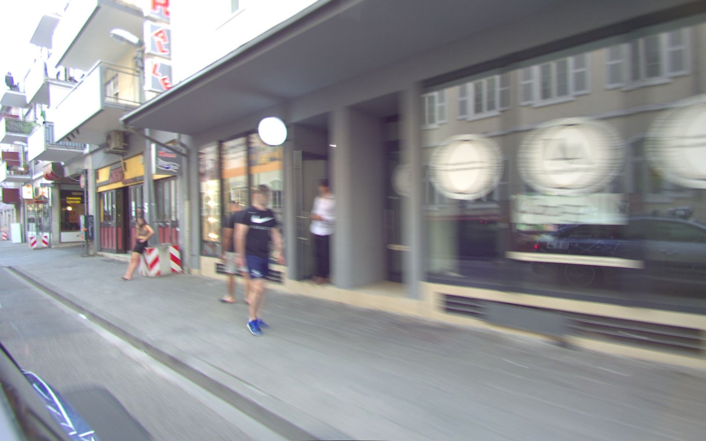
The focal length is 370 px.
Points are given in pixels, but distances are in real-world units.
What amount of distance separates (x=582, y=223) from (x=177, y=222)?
974 centimetres

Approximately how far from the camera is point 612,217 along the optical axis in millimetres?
3634

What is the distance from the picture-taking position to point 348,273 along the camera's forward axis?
26.1 feet

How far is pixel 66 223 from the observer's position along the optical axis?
22354 millimetres

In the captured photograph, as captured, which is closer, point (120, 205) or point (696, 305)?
point (696, 305)

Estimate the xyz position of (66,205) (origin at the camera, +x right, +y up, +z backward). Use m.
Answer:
(-18.75, 0.87, -24.43)

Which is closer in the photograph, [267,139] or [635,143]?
[635,143]

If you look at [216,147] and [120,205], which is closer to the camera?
[216,147]

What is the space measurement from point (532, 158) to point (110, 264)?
13689 mm

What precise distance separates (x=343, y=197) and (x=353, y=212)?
291 millimetres

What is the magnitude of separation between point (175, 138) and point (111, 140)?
13.8ft

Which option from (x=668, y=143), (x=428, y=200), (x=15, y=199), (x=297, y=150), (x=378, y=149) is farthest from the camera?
(x=15, y=199)

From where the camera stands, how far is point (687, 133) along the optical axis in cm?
322

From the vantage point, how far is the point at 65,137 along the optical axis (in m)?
12.8

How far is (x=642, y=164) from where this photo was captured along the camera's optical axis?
3.34 metres

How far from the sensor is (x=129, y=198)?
13.2m

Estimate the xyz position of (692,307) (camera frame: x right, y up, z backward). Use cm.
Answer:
(736, -182, -782)

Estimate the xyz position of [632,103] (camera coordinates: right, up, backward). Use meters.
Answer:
(2.59, 1.03, -3.34)

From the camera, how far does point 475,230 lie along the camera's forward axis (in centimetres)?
452

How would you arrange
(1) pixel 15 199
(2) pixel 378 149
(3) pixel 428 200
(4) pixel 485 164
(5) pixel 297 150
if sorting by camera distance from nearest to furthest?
(4) pixel 485 164 → (3) pixel 428 200 → (2) pixel 378 149 → (5) pixel 297 150 → (1) pixel 15 199

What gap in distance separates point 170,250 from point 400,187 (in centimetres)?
670

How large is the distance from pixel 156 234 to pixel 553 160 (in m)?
9.42

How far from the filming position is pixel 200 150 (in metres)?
9.11
